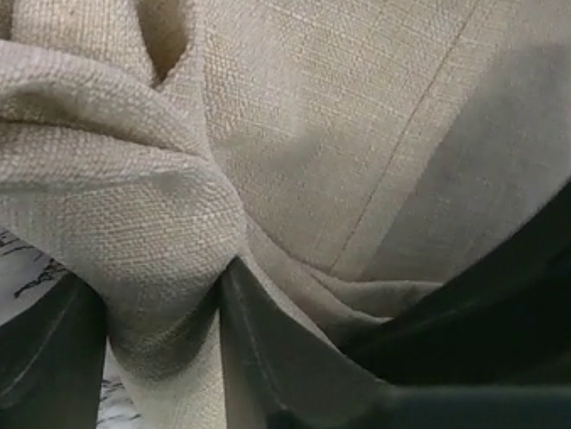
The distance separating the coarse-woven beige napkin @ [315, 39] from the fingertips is 0.06 m.
